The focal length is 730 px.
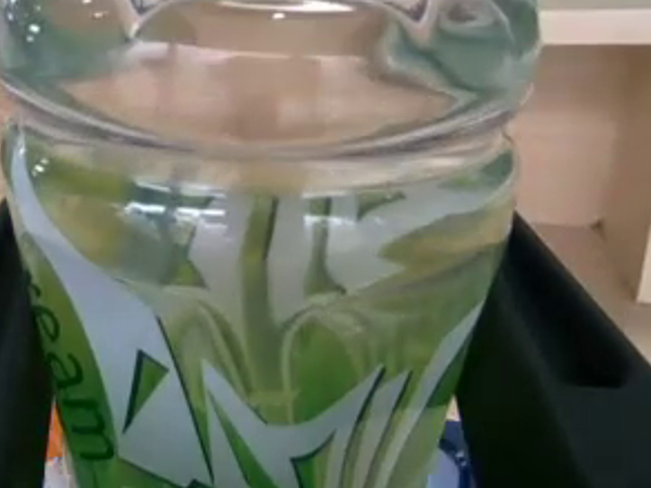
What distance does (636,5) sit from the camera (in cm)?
42.7

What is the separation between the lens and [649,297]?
0.480 meters

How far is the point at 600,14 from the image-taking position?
0.425 meters

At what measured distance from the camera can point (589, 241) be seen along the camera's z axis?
55.0 centimetres

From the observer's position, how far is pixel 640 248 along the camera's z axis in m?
0.488

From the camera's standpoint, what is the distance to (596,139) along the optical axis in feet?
1.801
